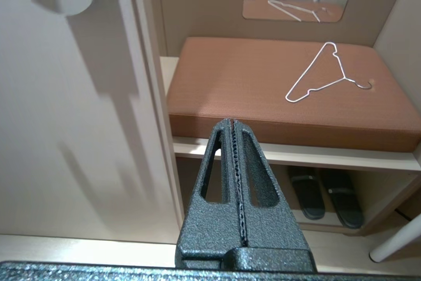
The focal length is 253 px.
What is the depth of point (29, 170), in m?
0.628
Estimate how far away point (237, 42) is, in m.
0.919
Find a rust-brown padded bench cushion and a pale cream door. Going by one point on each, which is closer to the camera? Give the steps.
Rust-brown padded bench cushion: pixel (248, 78), depth ≈ 76.3 cm
Pale cream door: pixel (34, 136), depth ≈ 53.4 cm
Comparison: 53.4 < 76.3
Answer: pale cream door
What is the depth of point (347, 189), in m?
0.956
